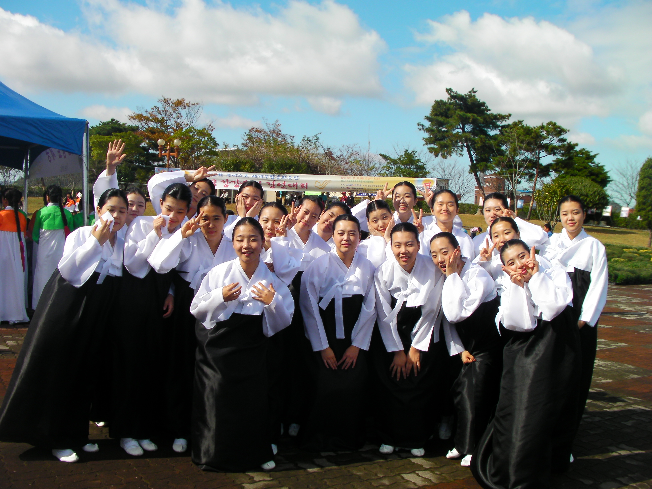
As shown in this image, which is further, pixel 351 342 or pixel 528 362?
pixel 351 342

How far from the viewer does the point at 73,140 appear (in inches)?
287

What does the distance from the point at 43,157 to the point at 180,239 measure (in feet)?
24.4

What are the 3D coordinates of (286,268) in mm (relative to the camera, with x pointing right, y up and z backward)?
(-299, -180, -3779)

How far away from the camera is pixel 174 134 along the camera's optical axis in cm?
3228

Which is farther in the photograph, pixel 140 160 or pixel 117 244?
pixel 140 160

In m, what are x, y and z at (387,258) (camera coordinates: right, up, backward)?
(0.51, -0.11, -4.12)

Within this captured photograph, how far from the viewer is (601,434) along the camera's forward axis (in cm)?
424

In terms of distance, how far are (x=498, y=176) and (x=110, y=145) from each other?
1371 inches

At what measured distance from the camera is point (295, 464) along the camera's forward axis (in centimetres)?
352

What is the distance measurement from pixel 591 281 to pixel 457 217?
1.61 m

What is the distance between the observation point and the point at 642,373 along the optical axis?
20.5 feet

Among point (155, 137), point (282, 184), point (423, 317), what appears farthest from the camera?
point (155, 137)

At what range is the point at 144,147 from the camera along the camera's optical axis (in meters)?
39.8

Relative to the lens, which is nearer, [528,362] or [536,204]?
[528,362]

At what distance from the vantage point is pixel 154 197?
4359 millimetres

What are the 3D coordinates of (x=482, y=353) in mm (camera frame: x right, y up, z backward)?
(1141, -790, -3645)

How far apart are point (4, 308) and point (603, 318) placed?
35.1 ft

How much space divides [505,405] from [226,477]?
1869 mm

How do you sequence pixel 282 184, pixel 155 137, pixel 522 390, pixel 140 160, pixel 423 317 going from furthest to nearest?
1. pixel 140 160
2. pixel 155 137
3. pixel 282 184
4. pixel 423 317
5. pixel 522 390

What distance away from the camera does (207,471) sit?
10.9 ft

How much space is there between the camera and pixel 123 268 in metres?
3.56

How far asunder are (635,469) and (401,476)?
1.73 metres
